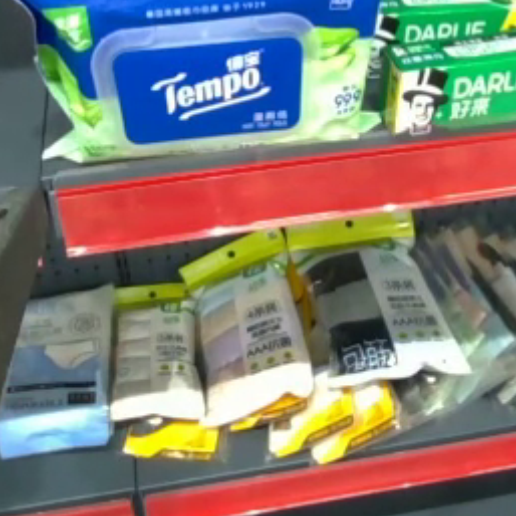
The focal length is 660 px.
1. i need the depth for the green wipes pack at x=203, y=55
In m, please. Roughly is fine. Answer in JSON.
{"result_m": 0.27}
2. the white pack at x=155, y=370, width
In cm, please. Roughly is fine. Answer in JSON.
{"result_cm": 9}
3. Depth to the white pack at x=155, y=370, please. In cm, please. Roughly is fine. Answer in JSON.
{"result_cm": 70}
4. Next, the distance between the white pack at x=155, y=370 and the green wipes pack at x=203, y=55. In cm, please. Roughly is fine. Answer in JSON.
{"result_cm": 48}
